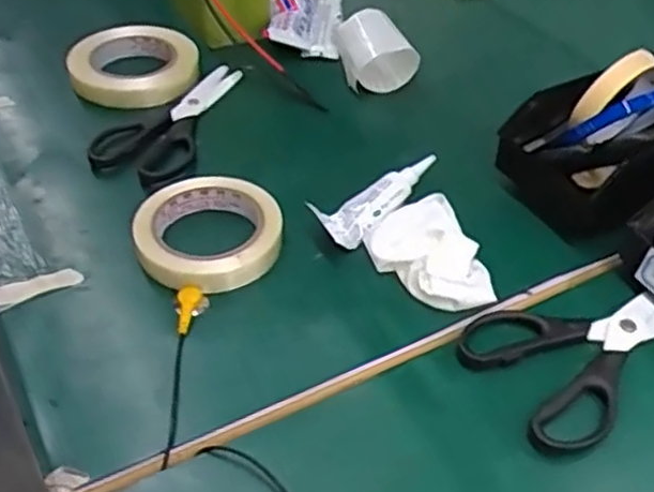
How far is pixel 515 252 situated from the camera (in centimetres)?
66.8

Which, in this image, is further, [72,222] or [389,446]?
[72,222]

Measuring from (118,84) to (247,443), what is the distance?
43.6 cm

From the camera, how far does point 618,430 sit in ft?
1.55

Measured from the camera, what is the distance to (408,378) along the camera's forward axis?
50.1 cm

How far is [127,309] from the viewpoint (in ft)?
1.81

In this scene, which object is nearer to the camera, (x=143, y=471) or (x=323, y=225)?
(x=143, y=471)

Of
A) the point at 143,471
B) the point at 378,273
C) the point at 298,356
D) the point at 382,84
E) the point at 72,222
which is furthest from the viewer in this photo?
the point at 382,84

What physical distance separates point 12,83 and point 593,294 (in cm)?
58.8

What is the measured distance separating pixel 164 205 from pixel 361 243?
6.24 inches

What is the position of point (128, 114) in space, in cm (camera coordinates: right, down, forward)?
(-19.0, -12.6, 72.7)

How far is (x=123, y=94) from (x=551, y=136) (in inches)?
15.95

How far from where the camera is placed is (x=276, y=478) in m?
0.44

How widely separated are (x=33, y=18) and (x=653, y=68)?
0.75 m

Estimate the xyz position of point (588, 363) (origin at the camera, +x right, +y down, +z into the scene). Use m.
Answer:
(0.172, 0.078, 0.504)

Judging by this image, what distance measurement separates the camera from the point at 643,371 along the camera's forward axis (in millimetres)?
506

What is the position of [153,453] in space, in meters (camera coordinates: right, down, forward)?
(-0.103, 0.124, 0.450)

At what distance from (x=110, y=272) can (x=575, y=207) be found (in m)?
0.39

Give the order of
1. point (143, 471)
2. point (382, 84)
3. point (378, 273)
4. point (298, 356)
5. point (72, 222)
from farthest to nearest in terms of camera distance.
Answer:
point (382, 84) → point (72, 222) → point (378, 273) → point (298, 356) → point (143, 471)

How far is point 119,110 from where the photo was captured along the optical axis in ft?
2.43

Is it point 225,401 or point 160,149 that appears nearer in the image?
point 225,401

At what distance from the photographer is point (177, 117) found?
0.74m

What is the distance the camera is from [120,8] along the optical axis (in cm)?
112.3
